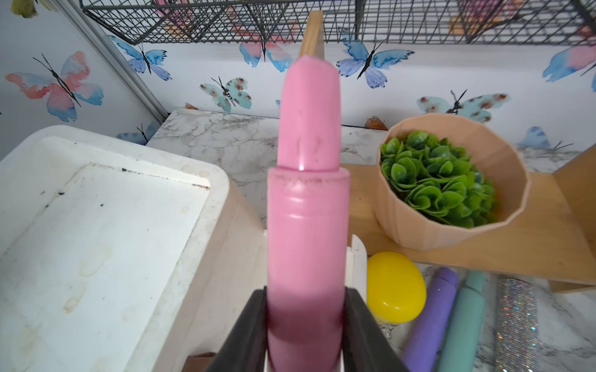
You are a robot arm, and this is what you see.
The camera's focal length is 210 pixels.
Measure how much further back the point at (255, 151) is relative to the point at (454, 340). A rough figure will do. 0.25 m
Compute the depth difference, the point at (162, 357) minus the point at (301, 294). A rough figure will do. 0.05 m
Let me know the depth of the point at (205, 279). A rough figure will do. 0.15 m
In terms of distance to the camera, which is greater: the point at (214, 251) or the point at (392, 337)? The point at (392, 337)
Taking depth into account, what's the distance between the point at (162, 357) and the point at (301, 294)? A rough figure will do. 0.11 m
